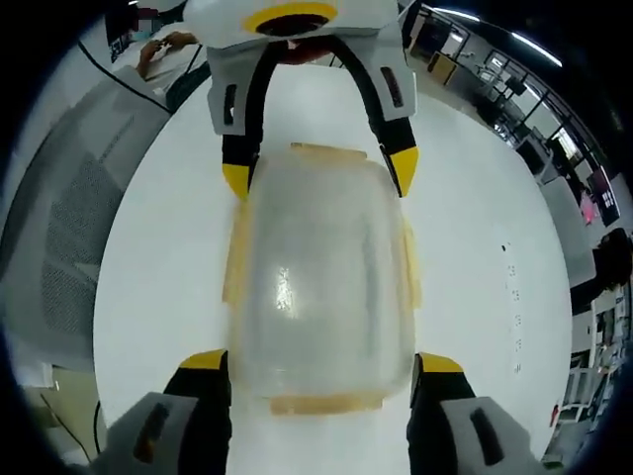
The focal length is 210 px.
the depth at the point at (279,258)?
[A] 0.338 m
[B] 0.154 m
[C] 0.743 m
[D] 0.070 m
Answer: [B]
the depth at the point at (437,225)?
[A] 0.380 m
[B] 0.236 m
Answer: [B]
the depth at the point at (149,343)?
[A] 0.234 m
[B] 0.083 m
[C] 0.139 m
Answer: [C]
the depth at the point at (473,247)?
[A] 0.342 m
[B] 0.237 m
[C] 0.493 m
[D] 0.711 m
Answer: [B]
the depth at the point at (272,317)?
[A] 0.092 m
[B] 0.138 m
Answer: [B]
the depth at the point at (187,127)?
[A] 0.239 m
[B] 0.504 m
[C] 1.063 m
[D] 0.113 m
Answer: [A]
